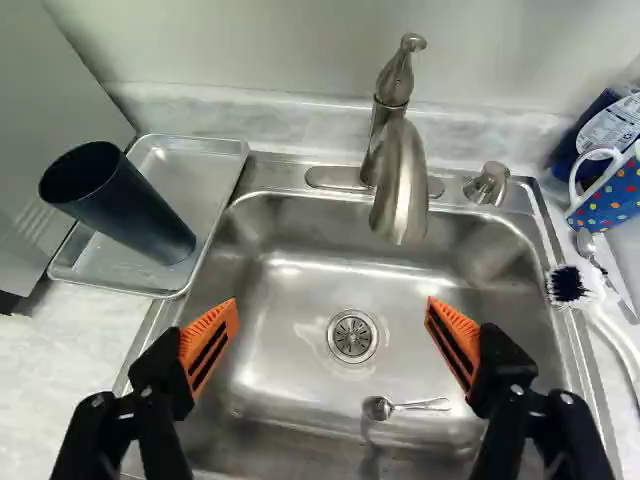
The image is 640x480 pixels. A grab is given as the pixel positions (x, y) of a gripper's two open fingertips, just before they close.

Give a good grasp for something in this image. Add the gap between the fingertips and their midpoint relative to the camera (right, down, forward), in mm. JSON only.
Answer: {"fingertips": [[464, 172], [514, 180]], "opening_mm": 83, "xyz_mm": [277, -126, 410]}

